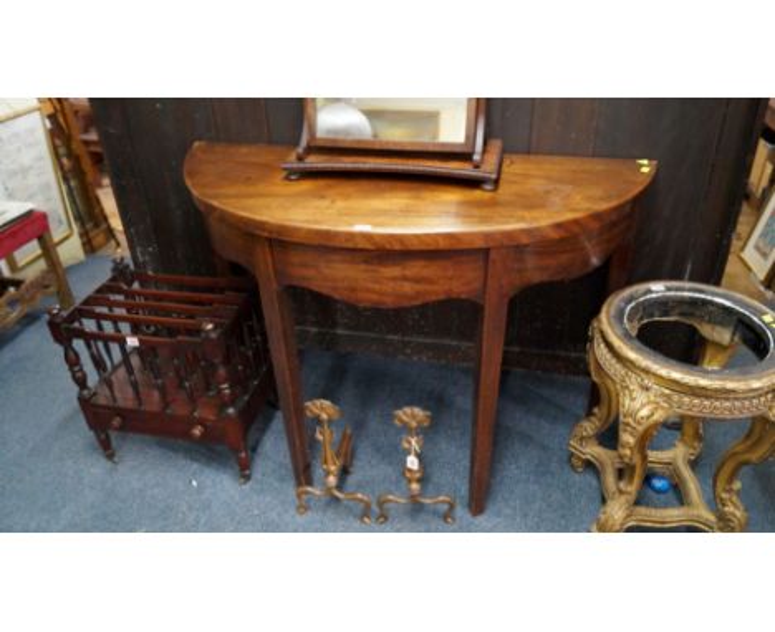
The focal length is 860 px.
If you stretched a string from the mahogany table top located at (413, 199) straight to the demi-lune console table located at (409, 248), how long would it be (feet)? About 0.6 ft.
Does a 1.3 ft opening suffice to grasp the demi-lune console table located at (409, 248) across its width? (Y/N) N.
How long is the mirror glass located at (393, 119), as best you can tell (feet)? About 1.3 ft.
How much distance separates the camera from the mirror glass located at (393, 119) (feet)? About 7.3 ft.
Need the mahogany table top located at (413, 199)'s length. Use feet. About 3.4 ft.
Say the depth of the demi-lune console table located at (409, 248). Use feet. About 6.2 ft.
I want to know how far the mahogany table top located at (413, 199) is from the camera. Use feet. About 6.7 ft.
